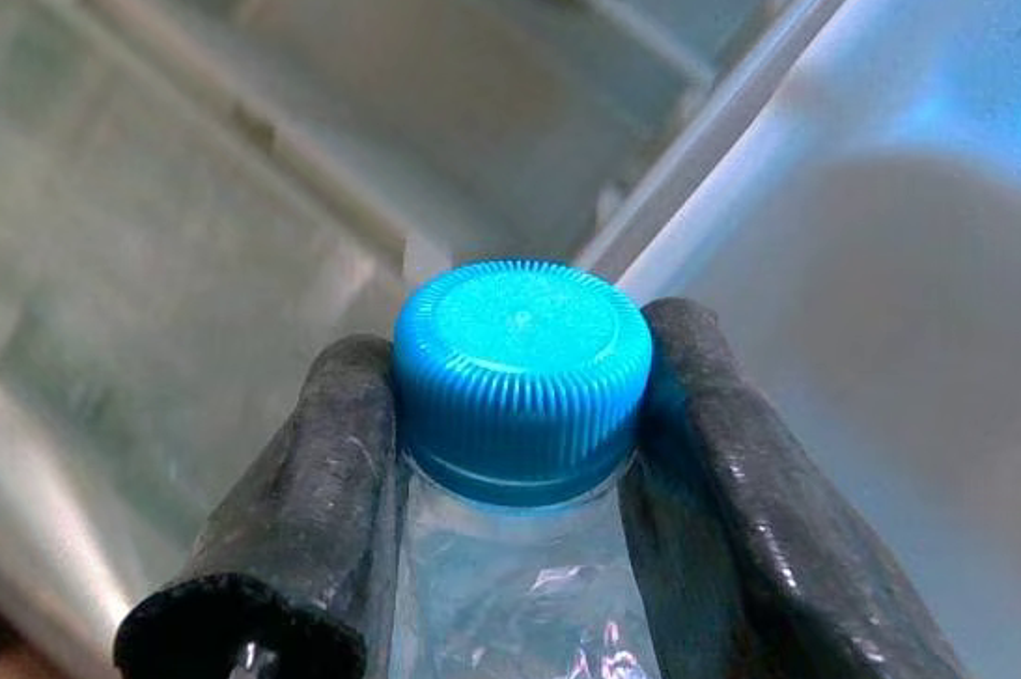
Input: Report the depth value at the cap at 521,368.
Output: 0.078 meters.
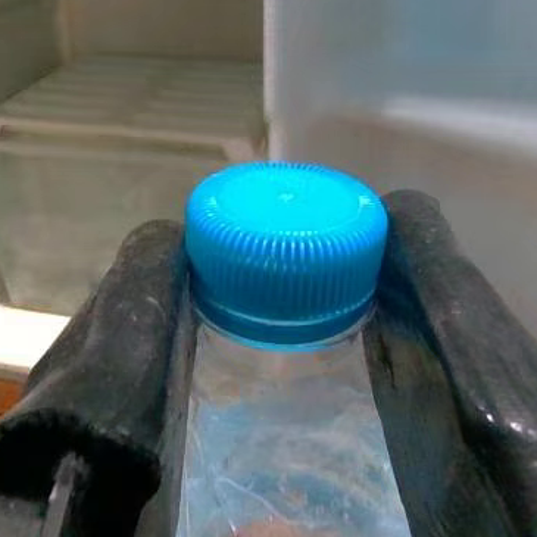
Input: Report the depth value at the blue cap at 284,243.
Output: 0.074 meters.
